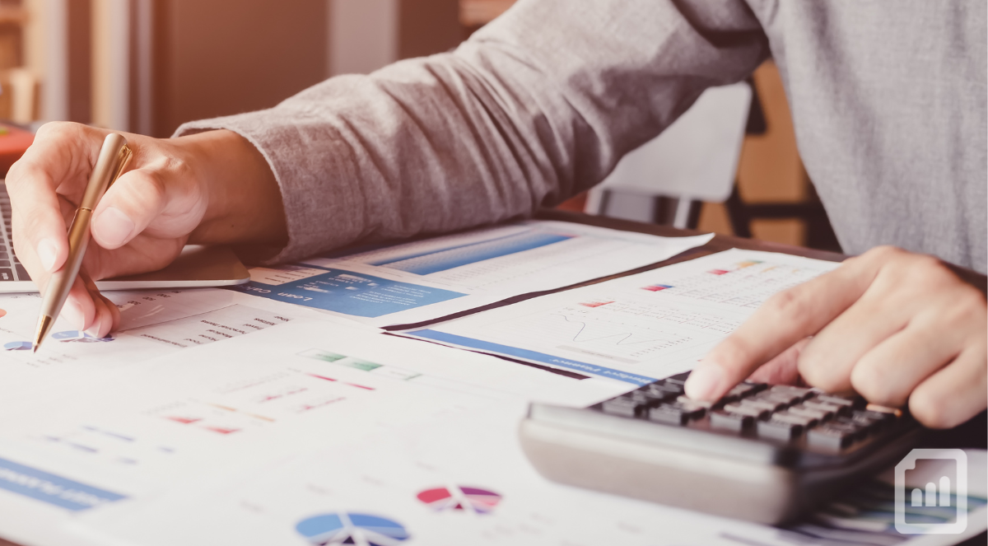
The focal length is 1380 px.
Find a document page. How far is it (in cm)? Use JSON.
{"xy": [460, 272], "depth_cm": 84.5}
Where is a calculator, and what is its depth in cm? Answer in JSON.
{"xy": [721, 447], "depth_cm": 51.6}
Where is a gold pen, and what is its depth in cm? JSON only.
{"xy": [81, 230], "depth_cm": 69.8}
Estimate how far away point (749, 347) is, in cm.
59.4
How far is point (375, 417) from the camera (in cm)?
59.7
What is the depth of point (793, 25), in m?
0.984
